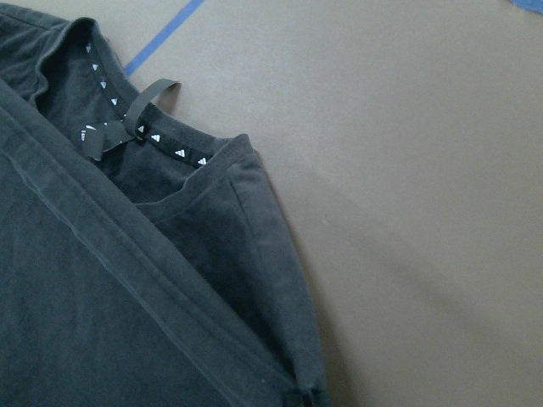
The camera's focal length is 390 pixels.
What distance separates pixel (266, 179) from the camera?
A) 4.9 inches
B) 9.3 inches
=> B) 9.3 inches
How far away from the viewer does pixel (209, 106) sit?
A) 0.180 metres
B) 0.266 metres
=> B) 0.266 metres
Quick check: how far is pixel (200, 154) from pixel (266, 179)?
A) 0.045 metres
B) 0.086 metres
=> A) 0.045 metres
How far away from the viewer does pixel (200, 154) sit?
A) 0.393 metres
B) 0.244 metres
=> B) 0.244 metres
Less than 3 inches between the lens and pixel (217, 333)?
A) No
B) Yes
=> A) No
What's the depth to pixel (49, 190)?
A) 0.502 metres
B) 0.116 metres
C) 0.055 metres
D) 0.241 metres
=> D) 0.241 metres
